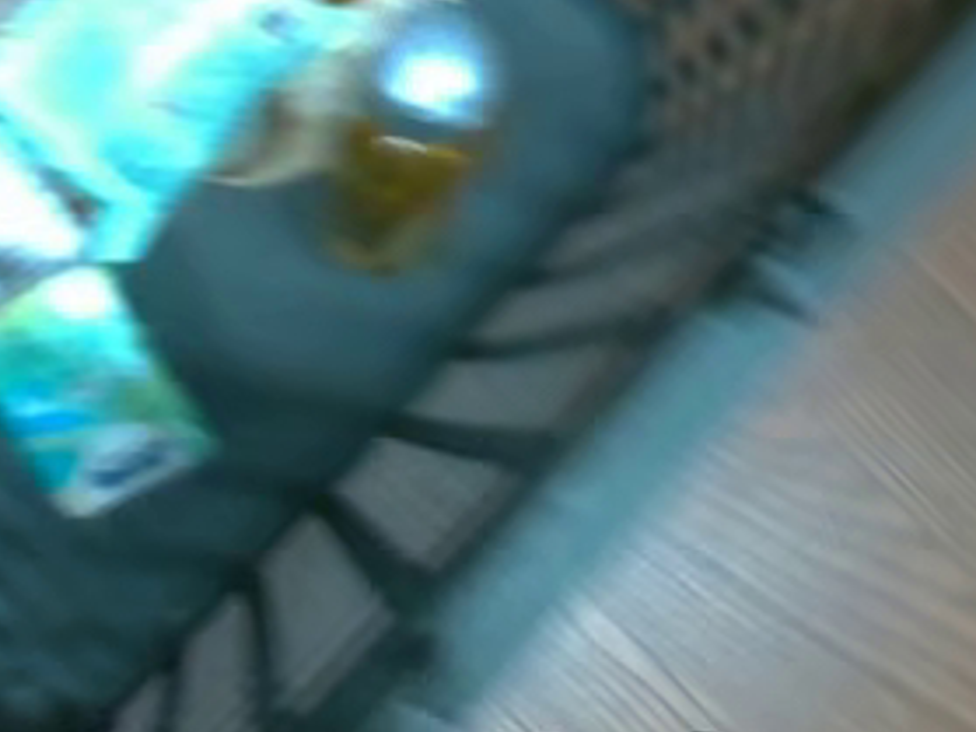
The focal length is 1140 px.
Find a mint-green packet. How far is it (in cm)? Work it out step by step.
Position in the image: (61, 373)
Edge pixels: (17, 299), (138, 492)
Size in pixels = √((138 - 17)² + (492 - 299)²) = 228 px
Actual size ≈ 7.2 cm
Depth = focal length · actual size / size in pixels = 1140 · 7.2 / 228 = 36.0 cm
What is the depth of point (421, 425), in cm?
36.7
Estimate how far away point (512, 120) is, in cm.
44.6
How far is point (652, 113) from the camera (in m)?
0.443
